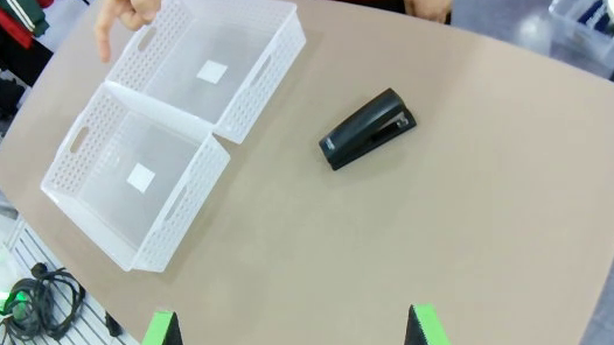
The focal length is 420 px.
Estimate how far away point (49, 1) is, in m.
1.72
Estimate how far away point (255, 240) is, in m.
0.54
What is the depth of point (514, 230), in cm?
41.9
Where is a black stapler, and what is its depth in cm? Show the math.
Location: (384, 119)
Edge pixels: (323, 150), (404, 106)
Apparent span = sqrt((404 - 323)**2 + (150 - 106)**2) = 92 px
Real span ~ 10.9 cm
Depth = focal length * real span / apparent span = 420 * 10.9 / 92 = 49.8 cm
